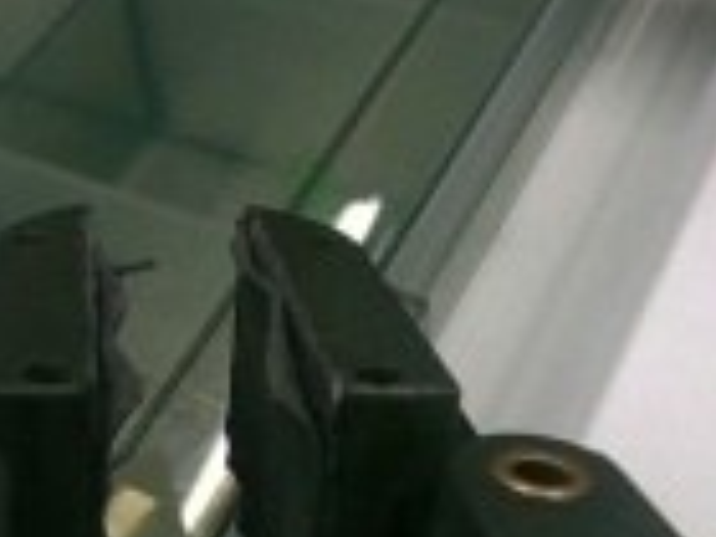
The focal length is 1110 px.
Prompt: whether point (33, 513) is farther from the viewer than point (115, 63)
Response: nope

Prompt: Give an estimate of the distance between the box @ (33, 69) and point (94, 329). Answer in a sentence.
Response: My estimate is 8.9 centimeters.

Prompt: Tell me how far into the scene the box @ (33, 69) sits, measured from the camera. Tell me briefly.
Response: 16.5 centimeters, roughly.

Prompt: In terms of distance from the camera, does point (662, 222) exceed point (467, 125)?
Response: yep

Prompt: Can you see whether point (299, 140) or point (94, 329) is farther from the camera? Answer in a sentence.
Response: I'd go with point (299, 140).

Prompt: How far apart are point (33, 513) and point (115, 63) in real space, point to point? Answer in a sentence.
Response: My estimate is 12.2 centimeters.

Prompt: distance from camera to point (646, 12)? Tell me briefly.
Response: Looks like 22.6 centimeters.

